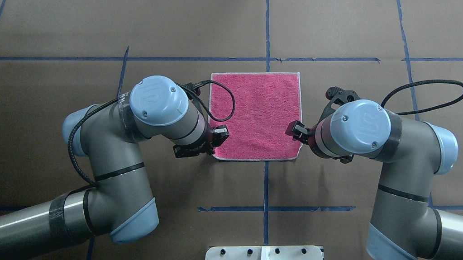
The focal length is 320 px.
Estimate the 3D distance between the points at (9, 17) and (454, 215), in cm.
122.0
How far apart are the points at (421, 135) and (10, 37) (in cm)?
109.4
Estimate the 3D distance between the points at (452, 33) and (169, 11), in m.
0.840
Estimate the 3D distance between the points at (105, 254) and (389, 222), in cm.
62.6
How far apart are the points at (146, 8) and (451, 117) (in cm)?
91.8
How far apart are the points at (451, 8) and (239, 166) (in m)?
0.790
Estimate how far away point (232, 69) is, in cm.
88.3
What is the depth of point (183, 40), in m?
0.920
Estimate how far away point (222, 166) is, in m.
0.791
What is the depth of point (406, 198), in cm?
46.2
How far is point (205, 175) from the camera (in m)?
0.784
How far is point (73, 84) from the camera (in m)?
0.861
